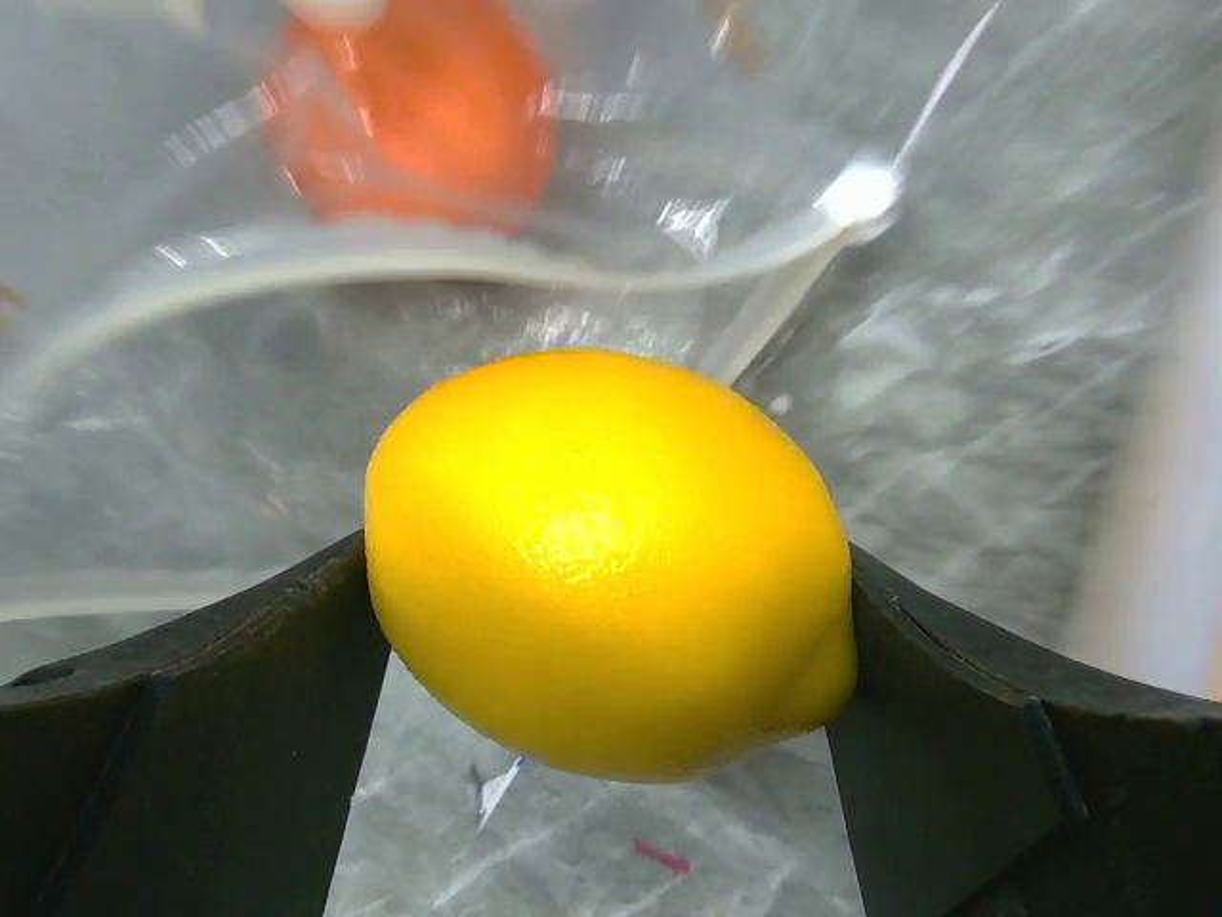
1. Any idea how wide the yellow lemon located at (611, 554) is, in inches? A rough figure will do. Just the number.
3
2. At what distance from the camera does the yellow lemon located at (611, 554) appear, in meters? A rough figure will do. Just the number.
0.10
